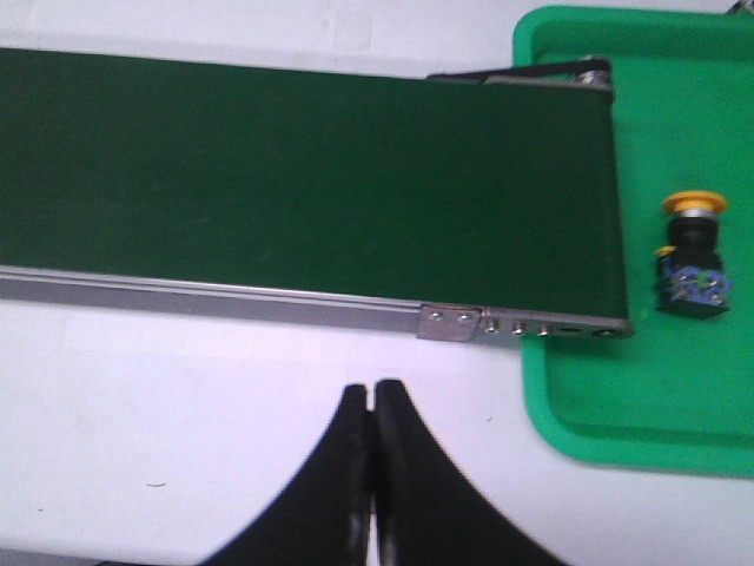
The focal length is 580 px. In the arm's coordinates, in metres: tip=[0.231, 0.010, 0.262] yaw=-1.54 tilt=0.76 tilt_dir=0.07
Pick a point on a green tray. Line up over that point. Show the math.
Green tray: at (661, 397)
Where the gripper would land: (401, 485)
Error right in the image: about 0.160 m
Error up in the image: about 0.048 m
Image right, in the arm's axes = (cos(yaw), sin(yaw)) = (cos(-1.54), sin(-1.54)) = (0.031, -1.000)
Image up, in the arm's axes = (-sin(yaw), cos(yaw)) = (1.000, 0.031)
Move = error right * image right + error up * image up = 0.160 * (0.031, -1.000) + 0.048 * (1.000, 0.031) = (0.053, -0.159) m
New position = tip + move = (0.231, 0.010) + (0.053, -0.159) = (0.284, -0.149) m
Length of the move = sqrt(0.053^2 + (-0.159)^2) = 0.168 m
Lined up already (within 0.02 m)? 0.168 >= 0.02, so no
